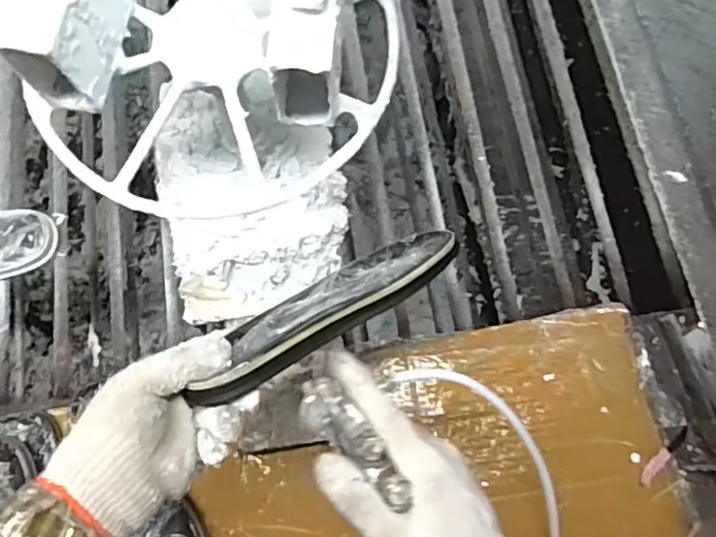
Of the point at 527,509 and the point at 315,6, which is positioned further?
the point at 527,509

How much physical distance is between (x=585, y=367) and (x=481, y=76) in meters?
0.712

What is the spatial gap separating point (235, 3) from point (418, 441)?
0.349m

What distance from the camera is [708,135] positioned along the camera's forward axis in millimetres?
528

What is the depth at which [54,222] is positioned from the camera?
0.734 meters

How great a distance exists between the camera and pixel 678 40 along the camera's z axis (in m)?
0.549

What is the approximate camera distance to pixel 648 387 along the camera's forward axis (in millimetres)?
646

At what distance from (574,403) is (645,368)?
84 mm

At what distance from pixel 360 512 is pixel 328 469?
0.031 m

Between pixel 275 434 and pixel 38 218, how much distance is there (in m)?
0.383

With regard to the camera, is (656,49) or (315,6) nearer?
(315,6)

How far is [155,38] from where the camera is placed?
470 mm

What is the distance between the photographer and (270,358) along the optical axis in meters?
0.417

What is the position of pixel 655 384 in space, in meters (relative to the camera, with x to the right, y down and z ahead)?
(0.312, 0.122, 0.646)

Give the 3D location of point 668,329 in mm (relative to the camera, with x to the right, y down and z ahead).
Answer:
(326, 64, 647)

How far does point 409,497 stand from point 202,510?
0.333m

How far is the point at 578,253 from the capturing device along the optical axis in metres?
1.093

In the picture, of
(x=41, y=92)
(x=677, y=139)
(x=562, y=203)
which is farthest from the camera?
(x=562, y=203)

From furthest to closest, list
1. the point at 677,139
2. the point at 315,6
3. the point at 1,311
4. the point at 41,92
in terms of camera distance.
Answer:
the point at 1,311 > the point at 677,139 > the point at 41,92 > the point at 315,6

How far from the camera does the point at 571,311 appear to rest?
68.7 centimetres

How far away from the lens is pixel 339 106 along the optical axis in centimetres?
44.9

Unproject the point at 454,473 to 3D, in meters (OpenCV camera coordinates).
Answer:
(0.057, 0.120, 0.363)
